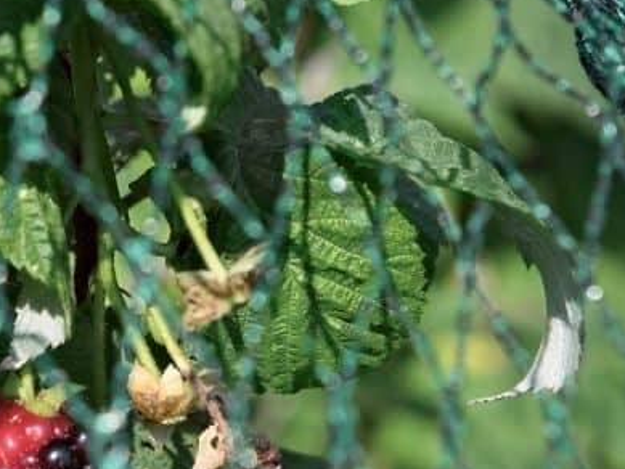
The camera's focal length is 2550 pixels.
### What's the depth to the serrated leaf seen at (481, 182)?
296 mm

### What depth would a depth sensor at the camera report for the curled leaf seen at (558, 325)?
305 mm

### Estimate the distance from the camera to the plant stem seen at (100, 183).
294 mm

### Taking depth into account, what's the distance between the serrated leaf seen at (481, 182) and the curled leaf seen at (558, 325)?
22 mm

